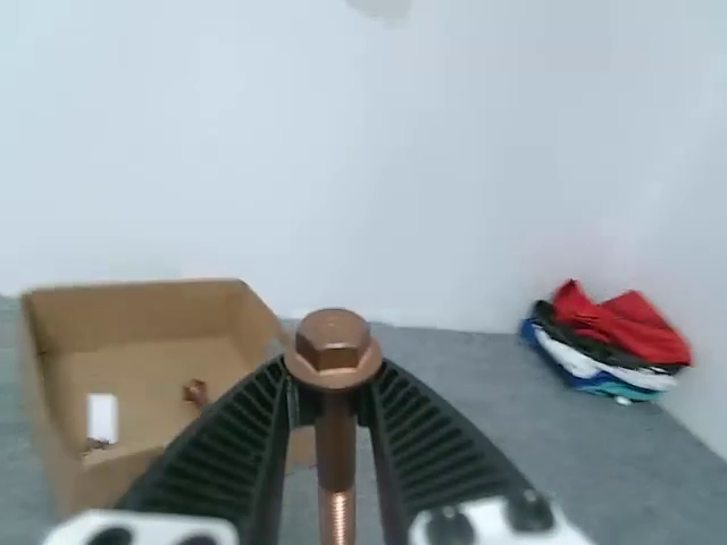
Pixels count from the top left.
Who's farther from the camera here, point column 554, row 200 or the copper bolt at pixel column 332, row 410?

point column 554, row 200

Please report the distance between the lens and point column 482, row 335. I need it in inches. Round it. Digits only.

30

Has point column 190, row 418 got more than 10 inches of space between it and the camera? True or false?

true

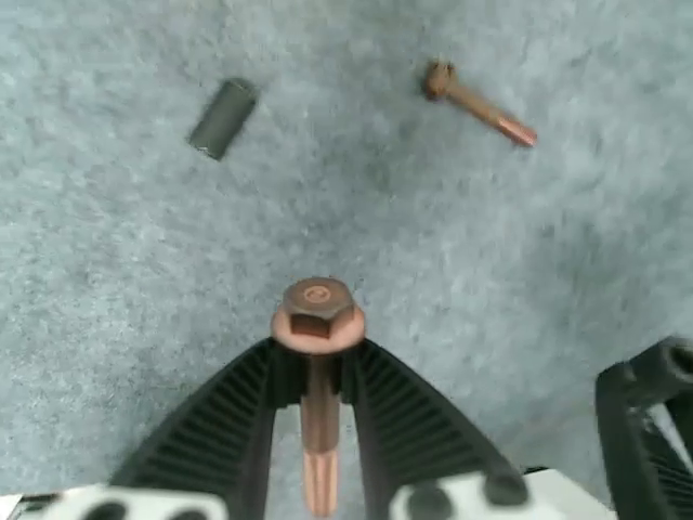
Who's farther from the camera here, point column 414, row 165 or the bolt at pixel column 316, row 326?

point column 414, row 165

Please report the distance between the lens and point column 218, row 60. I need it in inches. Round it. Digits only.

9

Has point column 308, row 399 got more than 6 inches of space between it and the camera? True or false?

false

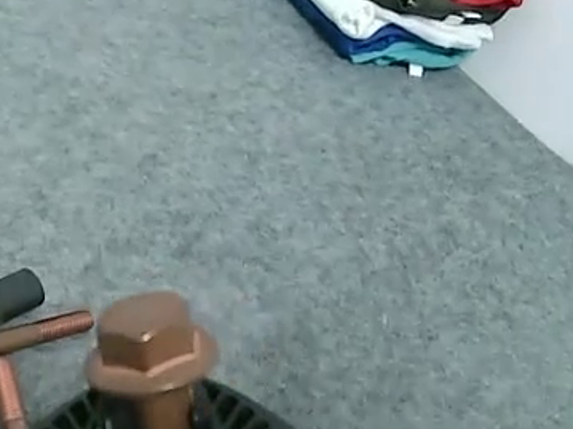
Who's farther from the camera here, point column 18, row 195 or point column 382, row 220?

point column 382, row 220

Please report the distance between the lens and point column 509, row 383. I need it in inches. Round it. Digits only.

17

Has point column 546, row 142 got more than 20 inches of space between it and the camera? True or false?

true

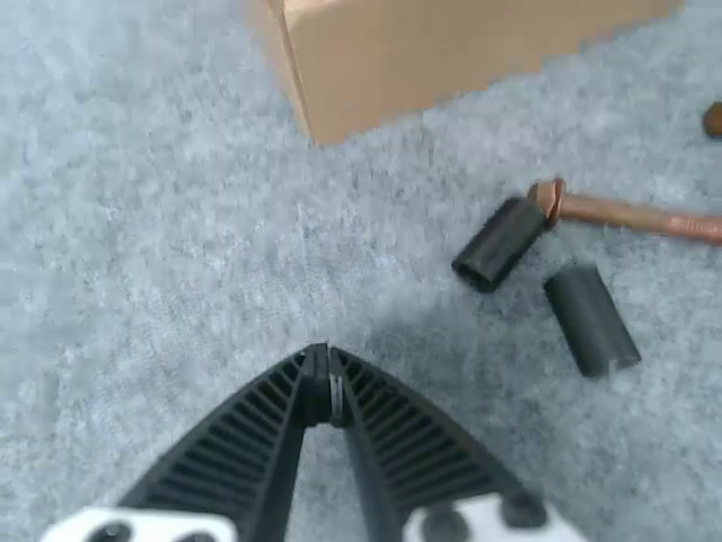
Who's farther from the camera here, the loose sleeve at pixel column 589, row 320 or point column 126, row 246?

point column 126, row 246

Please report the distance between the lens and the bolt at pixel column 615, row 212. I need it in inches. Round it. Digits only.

7

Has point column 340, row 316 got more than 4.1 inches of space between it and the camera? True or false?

true

